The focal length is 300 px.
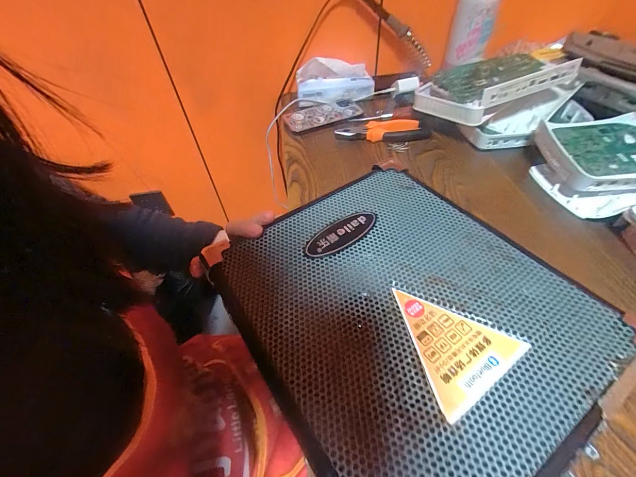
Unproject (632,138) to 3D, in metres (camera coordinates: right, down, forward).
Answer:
(0.411, -0.131, 0.389)

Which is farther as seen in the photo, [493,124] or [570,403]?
[493,124]

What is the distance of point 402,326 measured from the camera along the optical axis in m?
0.193

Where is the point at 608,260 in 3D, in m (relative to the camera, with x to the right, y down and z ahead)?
(0.312, 0.024, 0.319)

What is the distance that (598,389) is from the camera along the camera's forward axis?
0.159 meters

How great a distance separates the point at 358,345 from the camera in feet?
0.617

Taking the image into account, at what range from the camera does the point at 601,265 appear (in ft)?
1.044

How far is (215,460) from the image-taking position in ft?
0.922

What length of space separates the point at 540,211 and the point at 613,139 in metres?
0.143

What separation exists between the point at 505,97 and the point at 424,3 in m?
0.253

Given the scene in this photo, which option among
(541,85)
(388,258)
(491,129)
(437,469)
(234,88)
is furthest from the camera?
(234,88)

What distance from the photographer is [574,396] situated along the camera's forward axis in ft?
0.520

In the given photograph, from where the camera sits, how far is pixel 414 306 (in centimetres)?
20.2

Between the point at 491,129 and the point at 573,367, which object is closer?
the point at 573,367

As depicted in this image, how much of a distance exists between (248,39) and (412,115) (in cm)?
30.2

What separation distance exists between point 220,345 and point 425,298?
35.4cm

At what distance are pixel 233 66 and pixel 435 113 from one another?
1.324 ft

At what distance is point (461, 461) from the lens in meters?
0.145

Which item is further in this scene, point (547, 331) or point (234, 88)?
point (234, 88)

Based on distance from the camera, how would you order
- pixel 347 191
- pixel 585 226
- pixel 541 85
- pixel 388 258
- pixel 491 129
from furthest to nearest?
pixel 491 129, pixel 541 85, pixel 585 226, pixel 347 191, pixel 388 258

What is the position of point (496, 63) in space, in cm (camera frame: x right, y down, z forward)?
(26.6, -26.2, 44.5)

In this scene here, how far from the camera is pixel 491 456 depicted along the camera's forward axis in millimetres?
146

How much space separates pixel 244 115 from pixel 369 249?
2.053 ft
